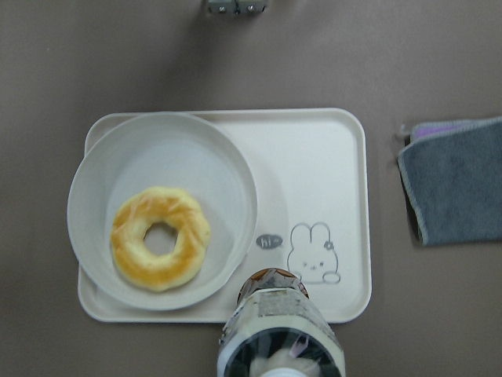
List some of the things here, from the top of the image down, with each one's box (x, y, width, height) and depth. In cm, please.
1. white rectangular tray: [78, 108, 294, 215], 39.5 cm
2. white plate: [67, 112, 190, 198], 39.9 cm
3. gray cloth: [398, 117, 104, 128], 37.8 cm
4. donut bread: [111, 186, 100, 106], 36.5 cm

